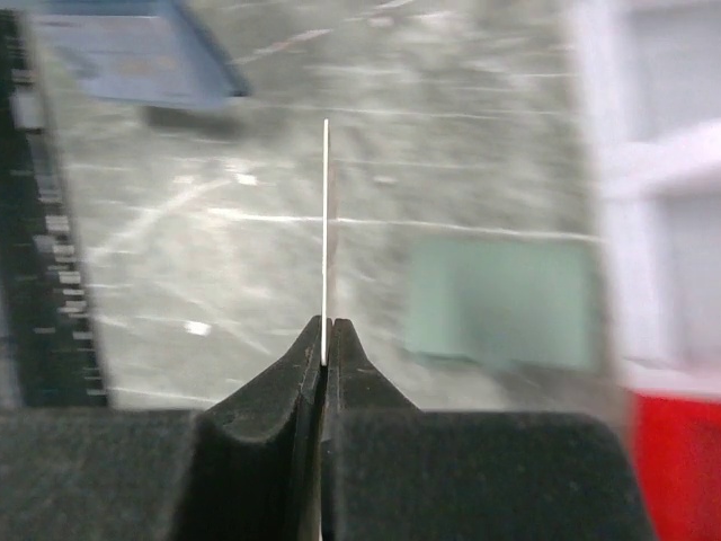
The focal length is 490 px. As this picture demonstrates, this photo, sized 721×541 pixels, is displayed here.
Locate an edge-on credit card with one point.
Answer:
(326, 225)

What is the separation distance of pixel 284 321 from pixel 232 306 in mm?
38

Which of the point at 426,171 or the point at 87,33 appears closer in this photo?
the point at 87,33

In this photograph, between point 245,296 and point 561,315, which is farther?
point 245,296

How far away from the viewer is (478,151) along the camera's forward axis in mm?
322

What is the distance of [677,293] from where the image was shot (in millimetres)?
301

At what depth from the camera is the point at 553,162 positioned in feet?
1.039

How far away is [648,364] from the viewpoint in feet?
0.869

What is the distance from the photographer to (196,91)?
0.279 m

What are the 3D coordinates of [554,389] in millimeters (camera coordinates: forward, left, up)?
(306, -121, -74)

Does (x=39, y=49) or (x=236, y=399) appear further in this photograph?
(x=39, y=49)

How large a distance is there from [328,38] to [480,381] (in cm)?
25.3

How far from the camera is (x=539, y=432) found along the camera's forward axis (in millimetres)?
33

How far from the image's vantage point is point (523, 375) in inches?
12.15

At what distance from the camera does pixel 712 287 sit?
11.81 inches

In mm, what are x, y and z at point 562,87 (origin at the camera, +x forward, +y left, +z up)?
(320, -132, 120)

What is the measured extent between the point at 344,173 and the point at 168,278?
0.467 feet

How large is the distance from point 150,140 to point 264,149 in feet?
0.280
